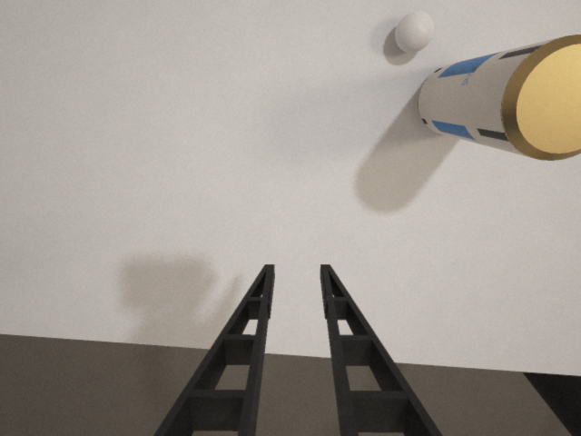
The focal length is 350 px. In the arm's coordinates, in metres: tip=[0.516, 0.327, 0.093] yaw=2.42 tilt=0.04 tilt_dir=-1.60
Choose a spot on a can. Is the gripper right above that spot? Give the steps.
Can: pixel (511, 100)
Spot straight below the gripper: (302, 176)
Gap right in the image ≈ 0.093 m
Gap up in the image ≈ 0.063 m
Image right, in the arm's axes = (cos(yaw), sin(yaw)) = (cos(2.42), sin(2.42)) = (-0.751, 0.661)
Image up, in the arm's axes = (-sin(yaw), cos(yaw)) = (-0.661, -0.751)
Move = gap right * image right + gap up * image up = 0.093 * (-0.751, 0.661) + 0.063 * (-0.661, -0.751) = (-0.111, 0.014) m
New position = tip + move = (0.516, 0.327) + (-0.111, 0.014) = (0.405, 0.341) m
Distance to move = sqrt((-0.111)^2 + 0.014^2) = 0.112 m
Lined up (within 0.02 m)? 0.112 >= 0.02, so no
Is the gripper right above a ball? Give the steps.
Ball: pixel (414, 32)
Spot straight below the gripper: (302, 176)
Gap right in the image ≈ 0.076 m
Gap up in the image ≈ 0.107 m
Image right, in the arm's axes = (cos(yaw), sin(yaw)) = (cos(2.42), sin(2.42)) = (-0.751, 0.661)
Image up, in the arm's axes = (-sin(yaw), cos(yaw)) = (-0.661, -0.751)
Move = gap right * image right + gap up * image up = 0.076 * (-0.751, 0.661) + 0.107 * (-0.661, -0.751) = (-0.128, -0.030) m
New position = tip + move = (0.516, 0.327) + (-0.128, -0.030) = (0.388, 0.297) m
Distance to move = sqrt((-0.128)^2 + (-0.030)^2) = 0.131 m
Lined up (within 0.02 m)? 0.131 >= 0.02, so no
